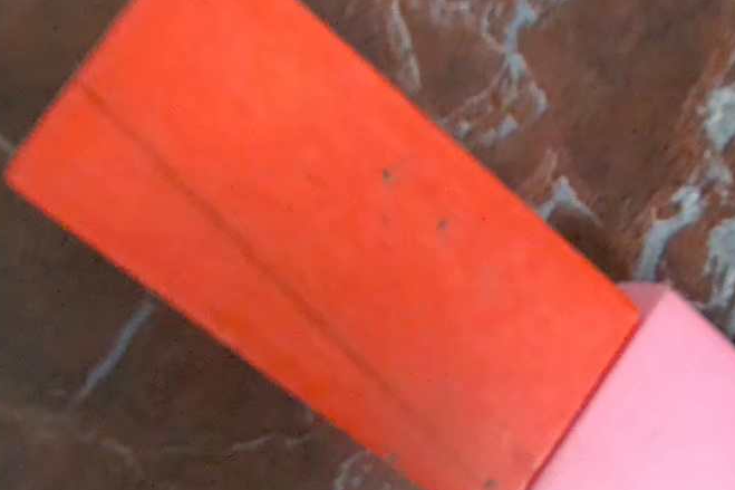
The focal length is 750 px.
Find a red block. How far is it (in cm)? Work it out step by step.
Pixel: (222, 153)
Edges: (97, 46), (581, 408)
Apparent size = √((581 - 97)² + (408 - 46)²) = 604 px
Real size ≈ 5.9 cm
Depth = focal length · real size / apparent size = 750 · 5.9 / 604 = 7.3 cm
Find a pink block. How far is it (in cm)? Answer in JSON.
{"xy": [698, 479], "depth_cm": 8.8}
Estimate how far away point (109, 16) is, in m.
0.082
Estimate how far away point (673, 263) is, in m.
0.102
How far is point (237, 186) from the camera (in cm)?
7.3
